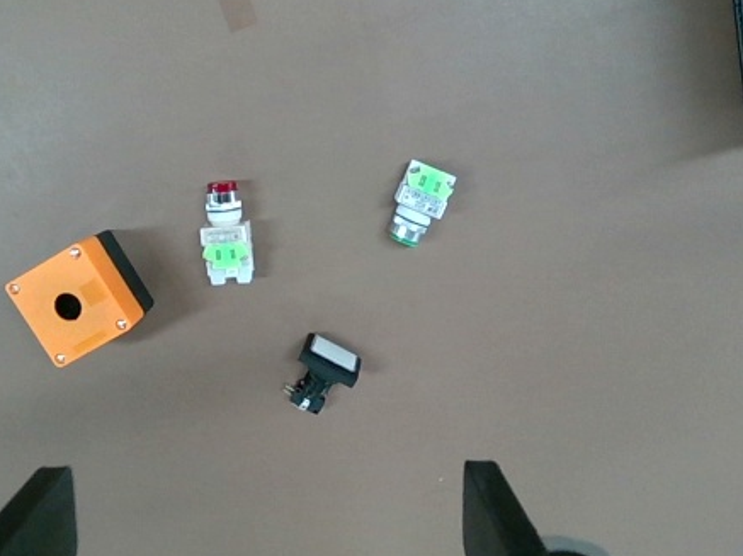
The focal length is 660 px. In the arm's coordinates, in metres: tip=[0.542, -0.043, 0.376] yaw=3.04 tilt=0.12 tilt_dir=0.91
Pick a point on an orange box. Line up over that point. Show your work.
Orange box: pixel (84, 298)
Spot straight below the gripper: (331, 217)
Gap right in the picture ≈ -0.186 m
Gap up in the picture ≈ -0.049 m
Picture right, in the arm's axes = (cos(yaw), sin(yaw)) = (cos(3.04), sin(3.04)) = (-0.995, 0.101)
Picture up, in the arm's axes = (-sin(yaw), cos(yaw)) = (-0.101, -0.995)
Move = gap right · picture right + gap up · picture up = -0.186 · (-0.995, 0.101) + (-0.049) · (-0.101, -0.995) = (0.190, 0.030) m
Target = tip + move = (0.542, -0.043) + (0.190, 0.030) = (0.732, -0.013) m
Distance to move = √(0.190² + 0.030²) = 0.192 m
Lined up before the move (within 0.02 m)? 0.192 ≥ 0.02, so no
